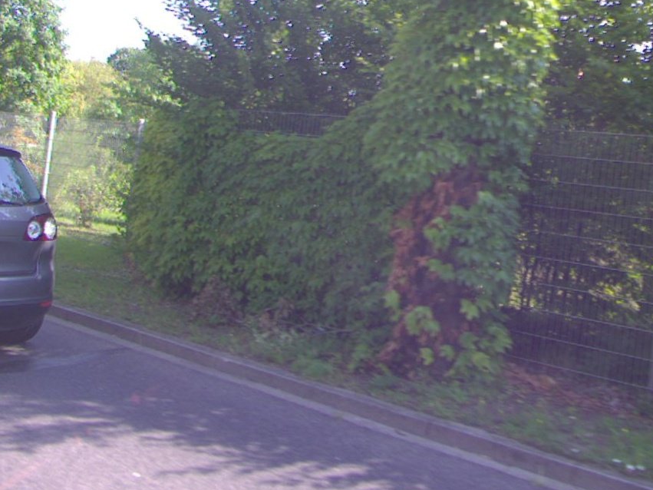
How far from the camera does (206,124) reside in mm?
8290

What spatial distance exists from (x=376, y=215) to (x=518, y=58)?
1.96 m

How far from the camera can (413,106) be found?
5.32 metres

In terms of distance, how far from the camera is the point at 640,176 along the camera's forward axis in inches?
297

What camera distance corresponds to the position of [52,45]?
21.3 metres

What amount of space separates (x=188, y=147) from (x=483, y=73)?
3.94 meters

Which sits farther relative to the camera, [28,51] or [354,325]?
[28,51]

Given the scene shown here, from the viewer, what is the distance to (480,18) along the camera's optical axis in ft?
17.7

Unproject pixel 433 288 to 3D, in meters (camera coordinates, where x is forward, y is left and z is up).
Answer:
(5.69, -0.81, -0.31)

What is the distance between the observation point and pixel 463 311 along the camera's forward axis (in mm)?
5489

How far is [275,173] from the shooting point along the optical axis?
24.8 ft

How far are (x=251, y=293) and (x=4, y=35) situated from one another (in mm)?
15020

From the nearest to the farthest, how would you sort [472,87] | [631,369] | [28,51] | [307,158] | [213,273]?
[472,87], [631,369], [307,158], [213,273], [28,51]

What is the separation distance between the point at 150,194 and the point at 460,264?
5.59m

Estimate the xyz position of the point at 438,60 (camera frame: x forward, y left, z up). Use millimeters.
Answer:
(5412, -815, 1292)

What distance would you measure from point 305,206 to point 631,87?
12.5ft

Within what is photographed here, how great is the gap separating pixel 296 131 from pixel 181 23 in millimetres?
1789

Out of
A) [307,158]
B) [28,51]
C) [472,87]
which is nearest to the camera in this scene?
[472,87]

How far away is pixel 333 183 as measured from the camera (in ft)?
23.1

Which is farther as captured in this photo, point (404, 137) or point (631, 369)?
point (631, 369)

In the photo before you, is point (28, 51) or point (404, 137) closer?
point (404, 137)

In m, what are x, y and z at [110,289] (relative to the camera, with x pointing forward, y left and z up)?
(8.42, 2.24, -0.45)

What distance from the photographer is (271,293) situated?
27.6ft
